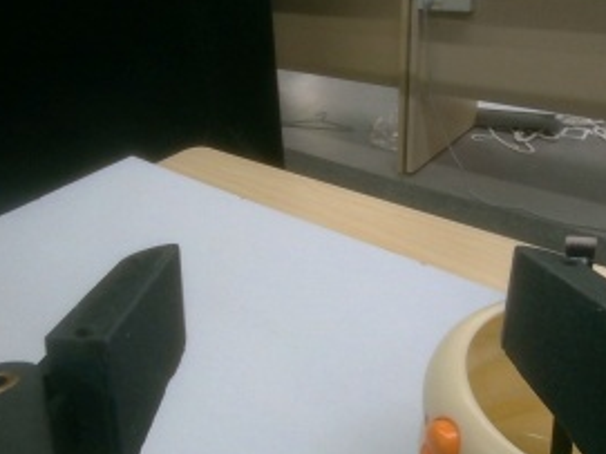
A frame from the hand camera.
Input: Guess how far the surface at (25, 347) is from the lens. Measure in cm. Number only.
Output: 33.6
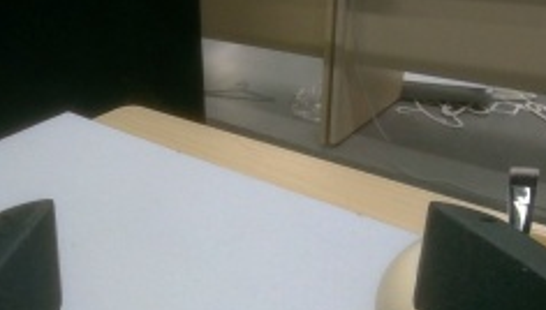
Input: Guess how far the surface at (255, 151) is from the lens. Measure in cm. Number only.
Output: 55.9
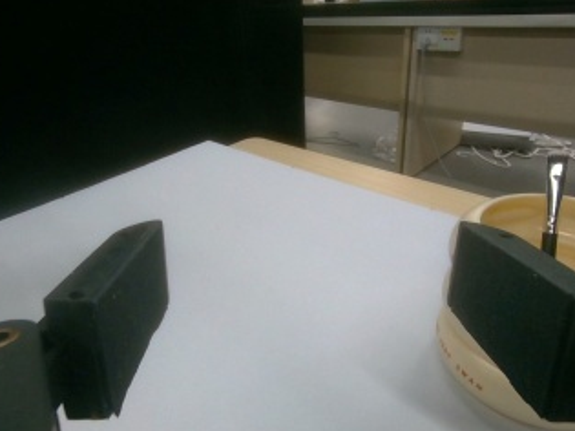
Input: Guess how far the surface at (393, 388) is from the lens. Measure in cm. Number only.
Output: 25.0
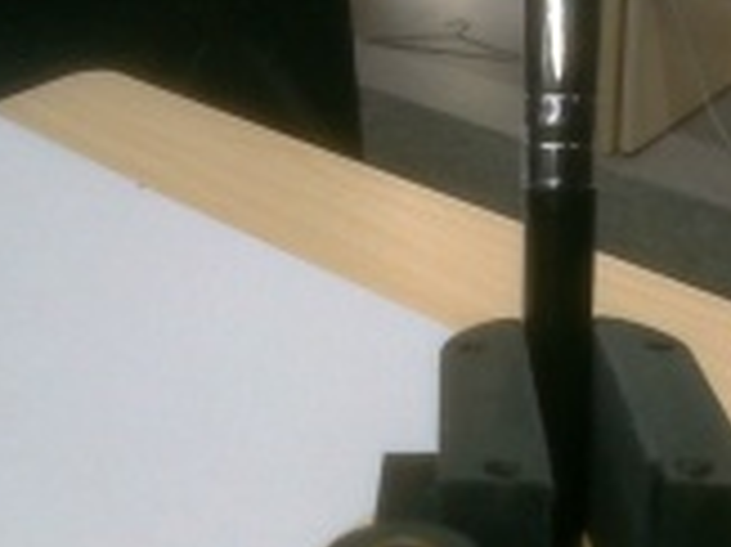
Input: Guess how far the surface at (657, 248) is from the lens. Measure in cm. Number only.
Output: 175.4
